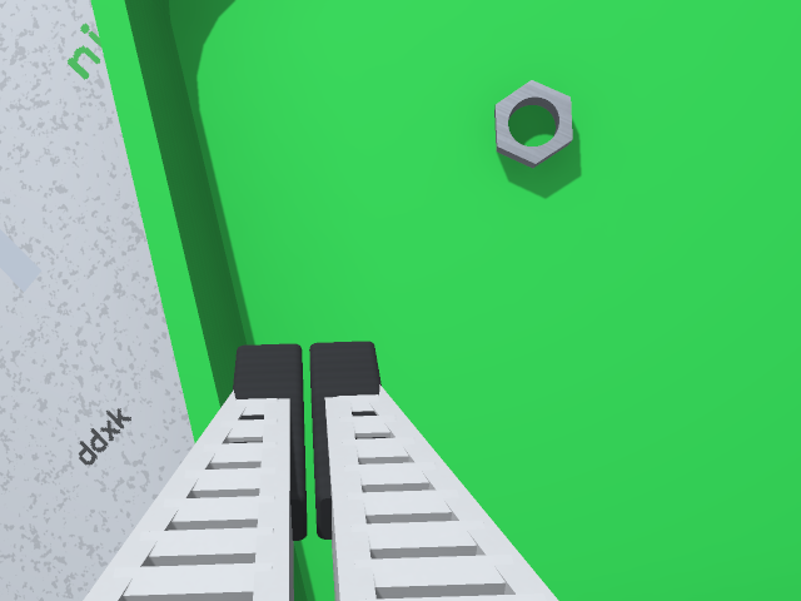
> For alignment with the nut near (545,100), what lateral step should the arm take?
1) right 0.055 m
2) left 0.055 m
1
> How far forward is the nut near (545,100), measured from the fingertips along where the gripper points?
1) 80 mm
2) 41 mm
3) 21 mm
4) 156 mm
1
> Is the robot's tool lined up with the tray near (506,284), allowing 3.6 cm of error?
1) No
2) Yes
1
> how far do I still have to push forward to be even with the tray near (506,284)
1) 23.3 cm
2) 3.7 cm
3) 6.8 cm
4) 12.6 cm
3
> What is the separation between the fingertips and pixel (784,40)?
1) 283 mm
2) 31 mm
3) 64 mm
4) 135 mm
4
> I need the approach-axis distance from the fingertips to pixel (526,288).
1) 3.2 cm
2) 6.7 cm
2
